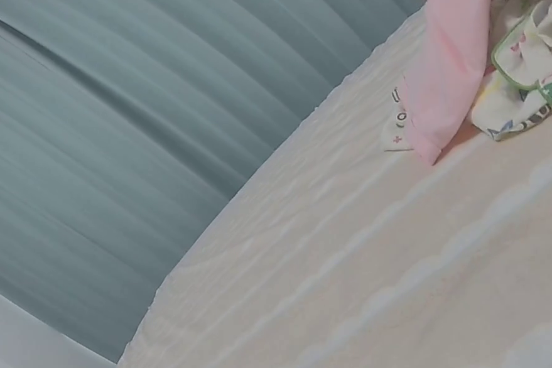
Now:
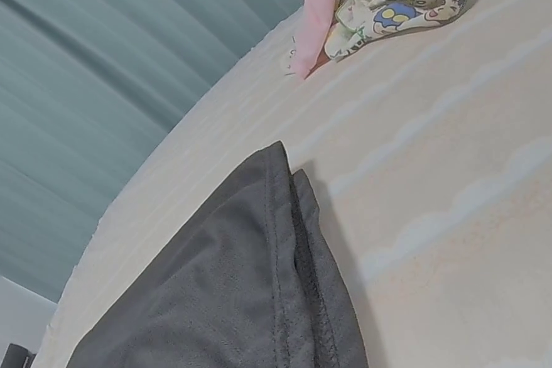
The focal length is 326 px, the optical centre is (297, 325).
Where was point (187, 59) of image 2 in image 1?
[242, 118]
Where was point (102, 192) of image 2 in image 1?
[158, 256]
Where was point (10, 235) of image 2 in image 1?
[67, 294]
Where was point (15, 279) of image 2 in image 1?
[72, 336]
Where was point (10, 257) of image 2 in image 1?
[67, 315]
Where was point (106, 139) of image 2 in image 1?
[161, 203]
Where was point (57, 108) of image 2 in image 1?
[110, 171]
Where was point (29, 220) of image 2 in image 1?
[86, 281]
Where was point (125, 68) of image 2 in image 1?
[178, 129]
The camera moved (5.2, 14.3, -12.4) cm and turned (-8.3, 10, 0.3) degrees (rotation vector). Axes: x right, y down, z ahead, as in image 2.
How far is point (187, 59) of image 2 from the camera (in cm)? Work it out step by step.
Same point in image 1: (242, 118)
Lens distortion: too large to triangulate
Depth by eye ~ 116.8 cm
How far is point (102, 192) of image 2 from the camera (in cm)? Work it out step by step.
Same point in image 1: (158, 256)
Lens distortion: too large to triangulate
Depth by eye ~ 162.1 cm
